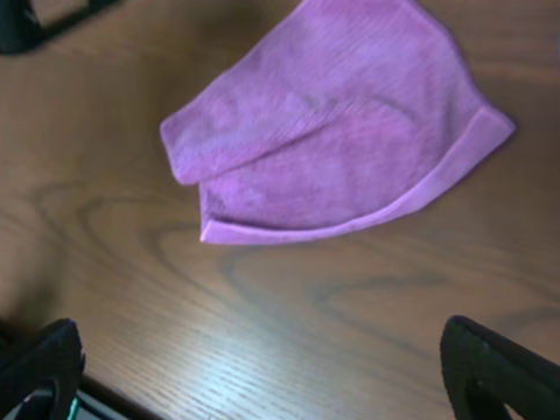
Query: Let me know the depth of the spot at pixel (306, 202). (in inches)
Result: 14.3
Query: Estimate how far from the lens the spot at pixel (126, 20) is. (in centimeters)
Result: 50.7
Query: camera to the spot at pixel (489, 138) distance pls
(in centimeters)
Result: 32.1
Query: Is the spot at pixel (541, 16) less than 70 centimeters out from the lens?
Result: Yes
